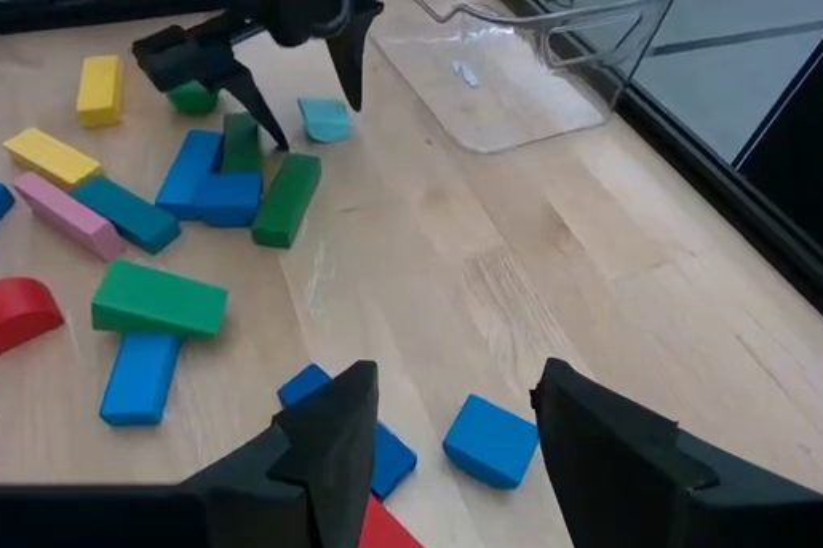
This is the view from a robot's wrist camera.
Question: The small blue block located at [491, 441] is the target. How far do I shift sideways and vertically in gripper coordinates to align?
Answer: right 2.5 cm, then down 9.1 cm

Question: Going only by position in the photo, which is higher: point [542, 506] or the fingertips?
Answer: the fingertips

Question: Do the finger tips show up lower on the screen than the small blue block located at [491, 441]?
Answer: no

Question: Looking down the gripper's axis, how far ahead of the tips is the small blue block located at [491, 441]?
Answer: 10.1 cm

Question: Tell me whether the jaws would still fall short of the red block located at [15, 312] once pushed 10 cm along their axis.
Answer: yes

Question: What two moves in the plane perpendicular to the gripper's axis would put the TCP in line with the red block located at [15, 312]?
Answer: left 21.5 cm, then down 4.6 cm

